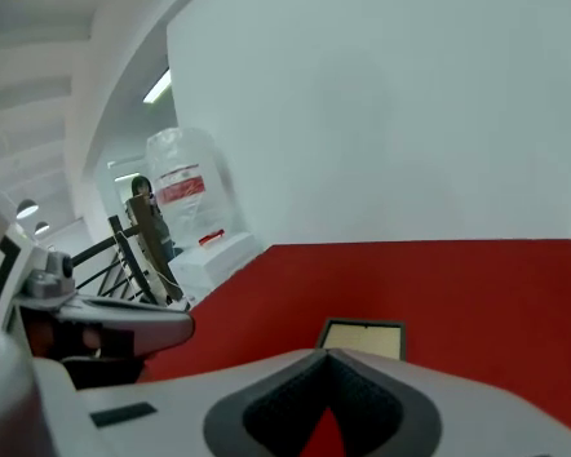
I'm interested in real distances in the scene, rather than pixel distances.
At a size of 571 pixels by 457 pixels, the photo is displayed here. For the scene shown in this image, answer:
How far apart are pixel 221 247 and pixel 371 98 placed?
0.727 metres

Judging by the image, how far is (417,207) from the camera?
21.03 inches

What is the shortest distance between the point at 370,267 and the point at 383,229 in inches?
7.42

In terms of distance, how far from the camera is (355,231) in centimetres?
67.5

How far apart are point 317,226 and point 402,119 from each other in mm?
473

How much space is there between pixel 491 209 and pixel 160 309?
779 mm

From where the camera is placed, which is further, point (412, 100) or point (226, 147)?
point (226, 147)

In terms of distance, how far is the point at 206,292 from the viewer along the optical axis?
28.48 inches

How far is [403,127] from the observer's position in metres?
0.489

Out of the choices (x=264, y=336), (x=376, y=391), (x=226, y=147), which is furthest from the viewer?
(x=226, y=147)

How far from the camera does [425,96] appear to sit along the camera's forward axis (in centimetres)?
42.5

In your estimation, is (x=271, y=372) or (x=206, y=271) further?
(x=206, y=271)

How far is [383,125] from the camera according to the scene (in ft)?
1.707

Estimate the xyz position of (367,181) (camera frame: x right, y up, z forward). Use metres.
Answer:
(0.263, 0.160, 0.600)

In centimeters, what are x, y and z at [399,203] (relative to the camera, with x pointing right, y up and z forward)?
(36.3, 9.0, 56.3)

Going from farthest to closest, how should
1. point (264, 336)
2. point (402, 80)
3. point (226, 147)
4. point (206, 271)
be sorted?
point (226, 147), point (206, 271), point (402, 80), point (264, 336)

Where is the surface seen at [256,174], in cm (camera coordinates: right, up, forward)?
(-12.3, 22.4, 82.6)

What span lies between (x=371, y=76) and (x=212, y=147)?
0.637 metres

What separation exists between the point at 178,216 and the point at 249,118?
1.512ft

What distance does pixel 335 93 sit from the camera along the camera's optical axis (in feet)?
1.846

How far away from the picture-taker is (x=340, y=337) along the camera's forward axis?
0.297 meters

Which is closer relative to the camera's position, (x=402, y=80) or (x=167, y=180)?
(x=402, y=80)

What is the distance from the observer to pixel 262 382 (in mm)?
63
